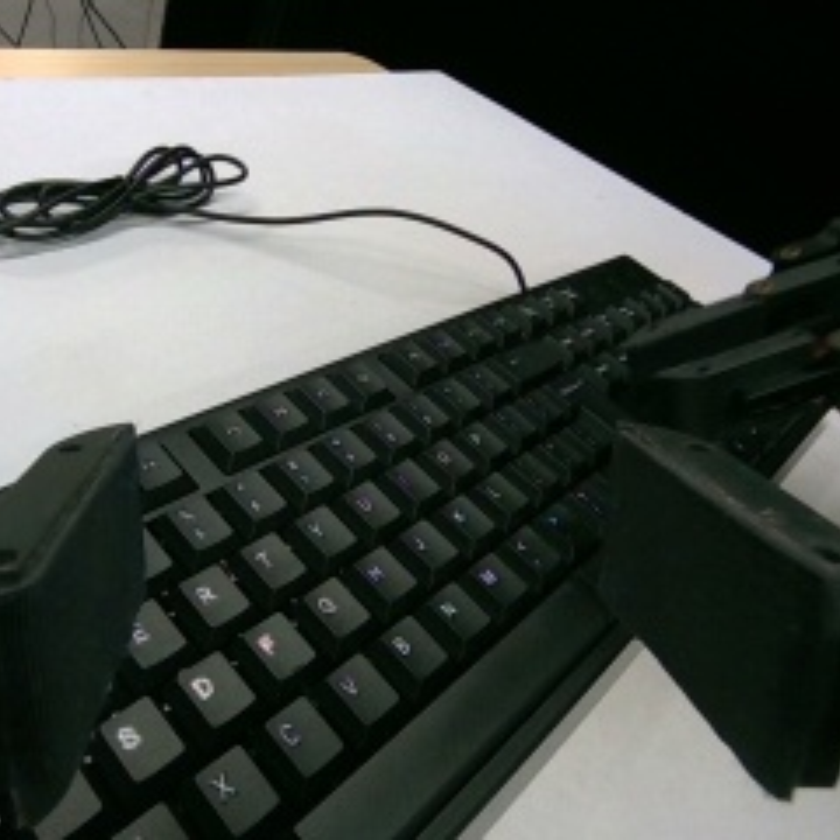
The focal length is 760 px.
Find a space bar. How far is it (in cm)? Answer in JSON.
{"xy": [404, 782], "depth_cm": 16.3}
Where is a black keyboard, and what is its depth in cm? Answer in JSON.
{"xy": [379, 635], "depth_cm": 19.2}
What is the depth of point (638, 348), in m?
0.237
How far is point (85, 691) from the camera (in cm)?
8.2
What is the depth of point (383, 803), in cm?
15.8
